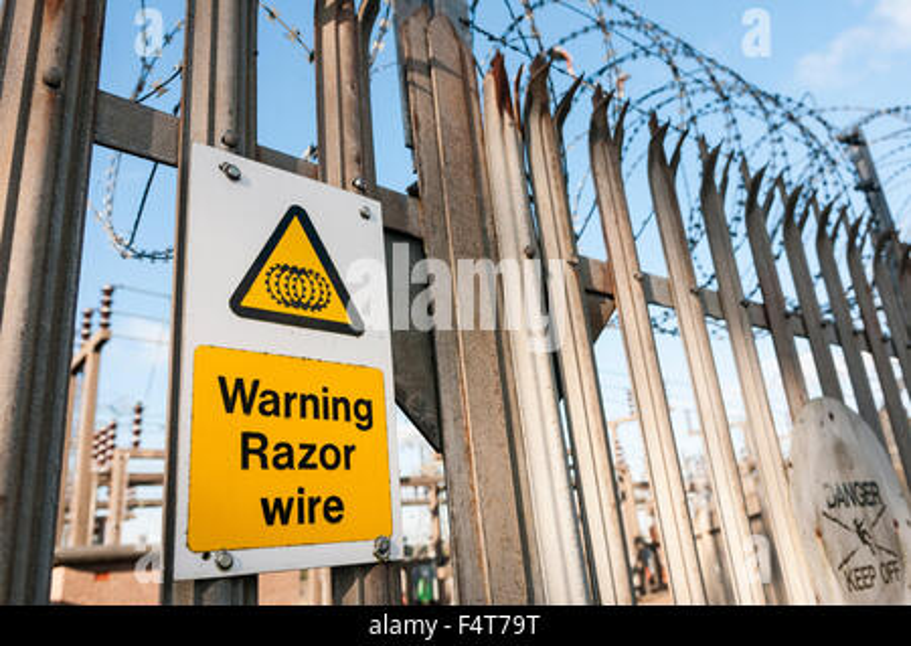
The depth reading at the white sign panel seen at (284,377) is 34.1 in.
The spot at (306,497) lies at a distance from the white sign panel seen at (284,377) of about 4.5 in.
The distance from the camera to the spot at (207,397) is 32.3 in.
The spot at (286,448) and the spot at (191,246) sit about 8.4 in from each other.
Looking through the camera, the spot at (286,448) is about 33.1 in away.
